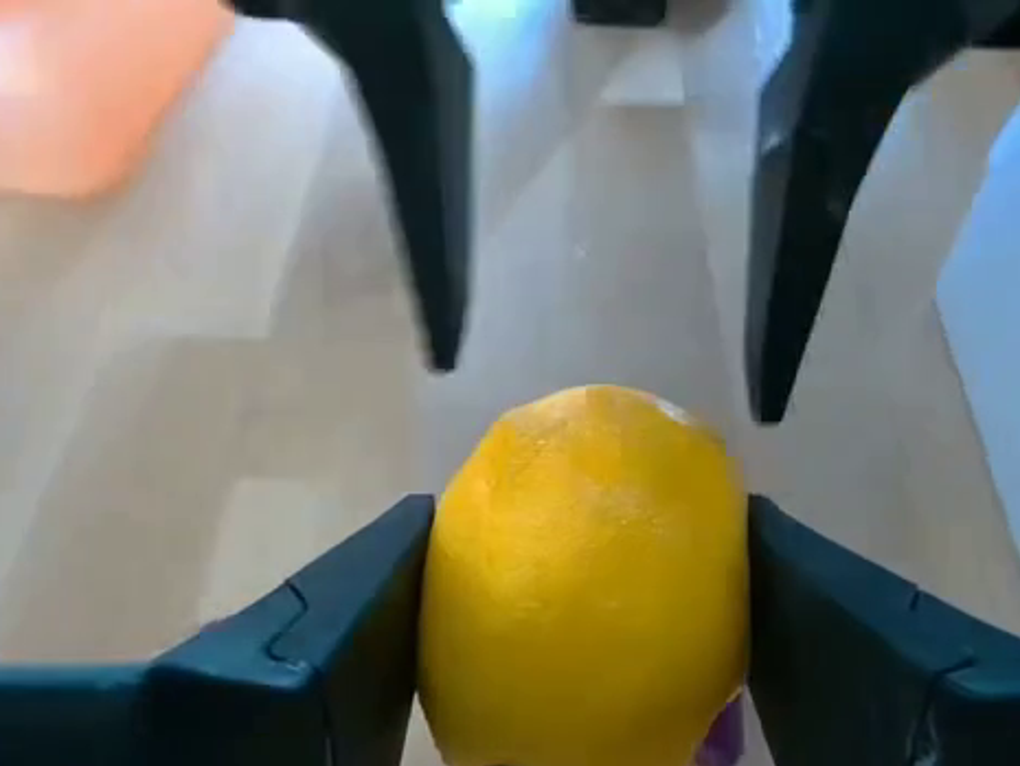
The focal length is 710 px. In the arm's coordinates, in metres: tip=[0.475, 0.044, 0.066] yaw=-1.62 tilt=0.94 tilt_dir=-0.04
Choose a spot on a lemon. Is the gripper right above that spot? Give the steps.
Lemon: pixel (580, 576)
Spot straight below the gripper: (587, 526)
Error right in the image ~ -0.003 m
Error up in the image ~ -0.017 m
Image right, in the arm's axes = (cos(yaw), sin(yaw)) = (cos(-1.62), sin(-1.62)) = (-0.049, -0.999)
Image up, in the arm's axes = (-sin(yaw), cos(yaw)) = (0.999, -0.049)
Move = error right * image right + error up * image up = -0.003 * (-0.049, -0.999) + (-0.017) * (0.999, -0.049) = (-0.017, 0.004) m
Goal = tip + move = (0.475, 0.044) + (-0.017, 0.004) = (0.458, 0.048) m
Distance to move = sqrt((-0.017)**2 + 0.004**2) = 0.017 m
Lined up (within 0.02 m)? 0.017 < 0.02, so yes
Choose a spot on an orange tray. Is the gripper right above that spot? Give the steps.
Orange tray: pixel (23, 99)
Spot straight below the gripper: (587, 526)
Error right in the image ~ -0.168 m
Error up in the image ~ 0.158 m
Image right, in the arm's axes = (cos(yaw), sin(yaw)) = (cos(-1.62), sin(-1.62)) = (-0.049, -0.999)
Image up, in the arm's axes = (-sin(yaw), cos(yaw)) = (0.999, -0.049)
Move = error right * image right + error up * image up = -0.168 * (-0.049, -0.999) + 0.158 * (0.999, -0.049) = (0.166, 0.160) m
Goal = tip + move = (0.475, 0.044) + (0.166, 0.160) = (0.641, 0.204) m
Distance to move = sqrt(0.166**2 + 0.160**2) = 0.231 m
Lined up (within 0.02 m)? 0.231 >= 0.02, so no
